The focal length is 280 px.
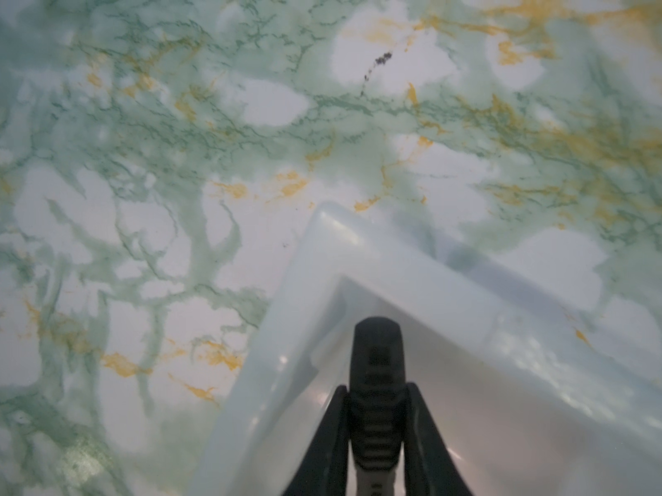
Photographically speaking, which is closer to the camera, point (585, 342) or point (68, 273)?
point (585, 342)

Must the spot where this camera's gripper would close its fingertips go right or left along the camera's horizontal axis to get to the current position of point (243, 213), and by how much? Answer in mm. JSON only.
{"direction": "left", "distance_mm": 57}

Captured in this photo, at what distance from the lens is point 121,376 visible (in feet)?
0.597

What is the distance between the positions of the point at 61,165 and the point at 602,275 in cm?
30.4

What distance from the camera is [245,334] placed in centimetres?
15.4

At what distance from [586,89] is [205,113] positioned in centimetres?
18.5

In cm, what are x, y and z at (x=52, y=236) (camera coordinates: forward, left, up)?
(20.3, 17.5, 0.7)

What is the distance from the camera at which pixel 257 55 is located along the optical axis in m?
0.152

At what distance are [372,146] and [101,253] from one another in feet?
0.573

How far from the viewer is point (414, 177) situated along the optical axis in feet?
0.406

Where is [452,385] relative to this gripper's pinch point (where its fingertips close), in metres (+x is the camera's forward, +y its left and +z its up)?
(0.021, -0.041, -0.008)

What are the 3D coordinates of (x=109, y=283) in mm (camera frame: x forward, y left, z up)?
(187, 130, -19)

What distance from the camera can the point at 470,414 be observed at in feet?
0.373

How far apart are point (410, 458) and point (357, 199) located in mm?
96

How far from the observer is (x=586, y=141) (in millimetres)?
100

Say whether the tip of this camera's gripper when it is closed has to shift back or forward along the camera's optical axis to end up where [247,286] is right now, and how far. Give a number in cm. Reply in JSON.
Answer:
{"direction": "forward", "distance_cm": 5.9}

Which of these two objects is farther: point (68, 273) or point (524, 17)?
point (68, 273)

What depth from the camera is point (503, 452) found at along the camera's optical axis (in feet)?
0.359

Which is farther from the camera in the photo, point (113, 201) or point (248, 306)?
point (113, 201)

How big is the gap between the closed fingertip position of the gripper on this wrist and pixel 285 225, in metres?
0.085

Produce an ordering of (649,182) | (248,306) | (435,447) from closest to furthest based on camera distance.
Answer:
(435,447), (649,182), (248,306)

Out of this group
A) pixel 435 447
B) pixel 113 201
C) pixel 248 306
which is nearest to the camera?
pixel 435 447

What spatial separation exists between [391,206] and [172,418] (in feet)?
0.531

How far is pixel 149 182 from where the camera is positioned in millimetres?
177

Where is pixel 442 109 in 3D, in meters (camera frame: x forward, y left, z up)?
(0.119, -0.051, 0.059)

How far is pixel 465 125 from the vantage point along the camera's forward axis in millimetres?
116

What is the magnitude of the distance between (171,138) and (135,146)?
0.088 ft
